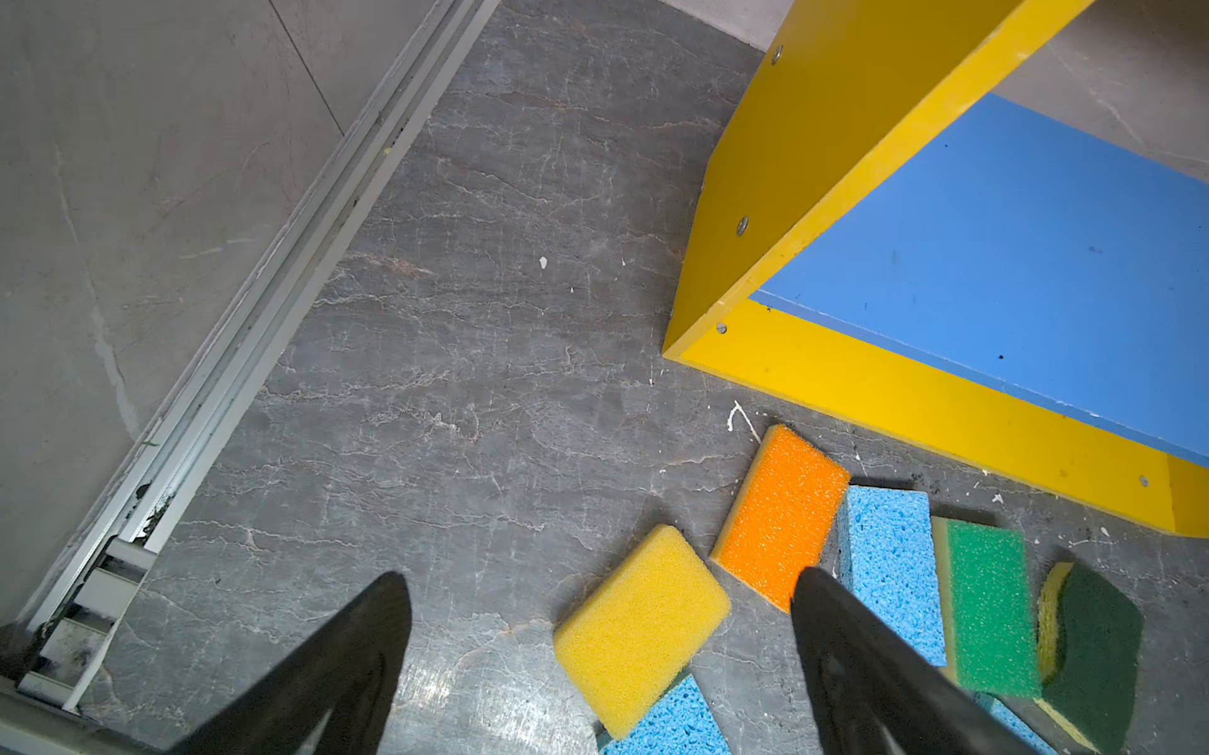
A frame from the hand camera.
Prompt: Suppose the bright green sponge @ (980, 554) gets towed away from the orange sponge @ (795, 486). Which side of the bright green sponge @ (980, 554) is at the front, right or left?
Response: right

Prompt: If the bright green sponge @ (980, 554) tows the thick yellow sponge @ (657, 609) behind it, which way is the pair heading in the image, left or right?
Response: right

